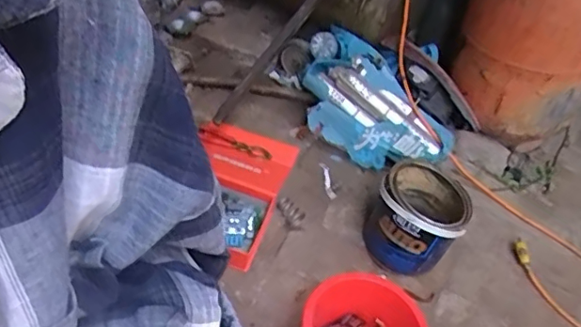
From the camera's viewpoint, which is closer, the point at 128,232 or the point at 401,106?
the point at 128,232

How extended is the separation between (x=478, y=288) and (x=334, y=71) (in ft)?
1.77

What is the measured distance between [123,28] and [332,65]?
39.24 inches

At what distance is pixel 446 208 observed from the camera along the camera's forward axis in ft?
3.39

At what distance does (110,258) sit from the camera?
305mm

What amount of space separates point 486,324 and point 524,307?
0.09m

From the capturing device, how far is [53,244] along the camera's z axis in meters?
0.24

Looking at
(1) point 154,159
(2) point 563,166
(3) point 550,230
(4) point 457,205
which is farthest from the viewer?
(2) point 563,166

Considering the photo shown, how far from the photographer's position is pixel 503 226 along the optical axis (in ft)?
3.71

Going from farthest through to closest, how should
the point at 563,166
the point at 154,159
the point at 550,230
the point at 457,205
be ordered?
the point at 563,166
the point at 550,230
the point at 457,205
the point at 154,159

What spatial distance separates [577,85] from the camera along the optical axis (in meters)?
1.15

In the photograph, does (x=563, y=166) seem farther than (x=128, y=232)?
Yes

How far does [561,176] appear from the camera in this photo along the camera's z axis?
49.81 inches

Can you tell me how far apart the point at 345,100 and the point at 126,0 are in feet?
3.12

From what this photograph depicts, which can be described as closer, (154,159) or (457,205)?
(154,159)

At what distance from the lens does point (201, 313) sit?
310mm

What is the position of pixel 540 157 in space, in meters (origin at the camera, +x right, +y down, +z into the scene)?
(0.609, -0.015, 1.320)

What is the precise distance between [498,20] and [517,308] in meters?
0.59

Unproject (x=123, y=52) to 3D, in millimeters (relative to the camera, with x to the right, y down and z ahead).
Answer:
(-77, -52, 251)

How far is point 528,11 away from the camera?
1.03 meters

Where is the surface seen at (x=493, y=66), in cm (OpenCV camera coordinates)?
(43.9, -21.1, 117.3)

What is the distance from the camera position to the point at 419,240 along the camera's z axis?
0.93 m

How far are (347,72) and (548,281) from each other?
59.1 cm
